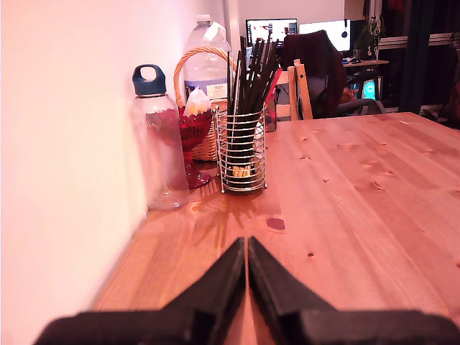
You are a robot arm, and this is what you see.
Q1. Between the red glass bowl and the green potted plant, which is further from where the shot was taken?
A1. green potted plant

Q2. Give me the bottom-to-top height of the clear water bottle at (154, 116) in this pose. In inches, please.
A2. 9.2

